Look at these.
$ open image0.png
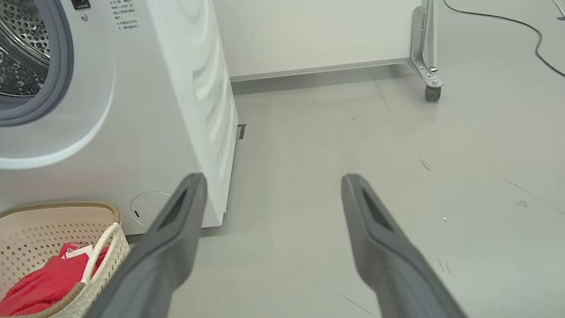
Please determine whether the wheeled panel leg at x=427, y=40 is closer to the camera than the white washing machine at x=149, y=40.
nope
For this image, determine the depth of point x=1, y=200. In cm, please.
60.9
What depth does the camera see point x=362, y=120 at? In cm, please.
99.3
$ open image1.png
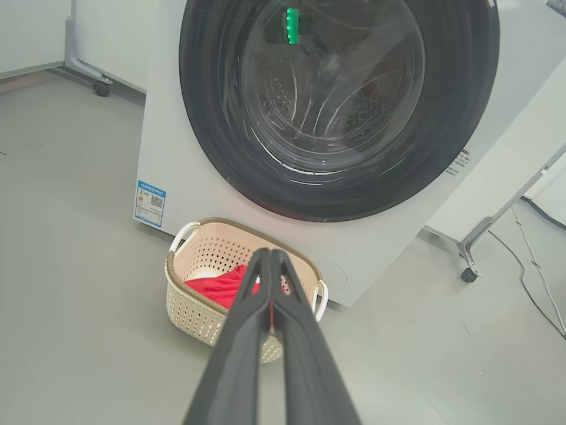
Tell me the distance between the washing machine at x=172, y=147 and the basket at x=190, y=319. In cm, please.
32.6
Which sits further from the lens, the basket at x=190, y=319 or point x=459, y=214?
point x=459, y=214
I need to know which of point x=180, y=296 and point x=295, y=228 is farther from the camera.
point x=295, y=228
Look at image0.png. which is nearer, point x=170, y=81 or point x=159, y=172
point x=170, y=81
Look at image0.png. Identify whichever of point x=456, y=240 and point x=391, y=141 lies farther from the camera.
point x=391, y=141
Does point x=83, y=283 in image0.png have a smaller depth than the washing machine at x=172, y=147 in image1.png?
yep
